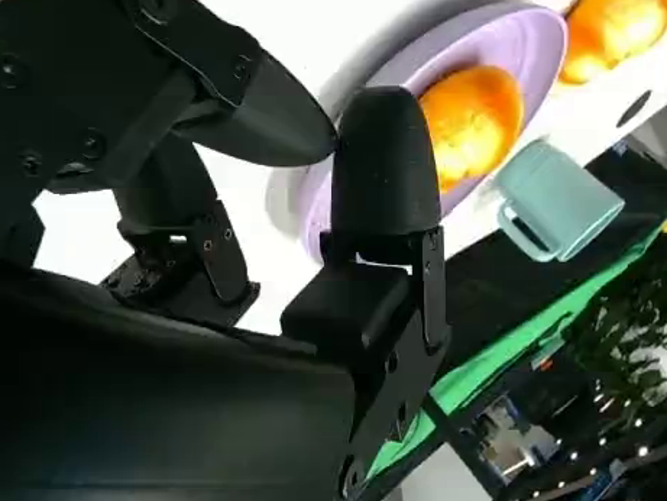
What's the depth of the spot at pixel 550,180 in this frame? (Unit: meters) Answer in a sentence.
The spot at pixel 550,180 appears at a camera distance of 0.50 meters.
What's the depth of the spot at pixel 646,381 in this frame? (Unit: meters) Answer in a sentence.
The spot at pixel 646,381 appears at a camera distance of 3.77 meters.
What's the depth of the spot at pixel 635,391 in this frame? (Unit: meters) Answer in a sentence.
The spot at pixel 635,391 appears at a camera distance of 3.79 meters.
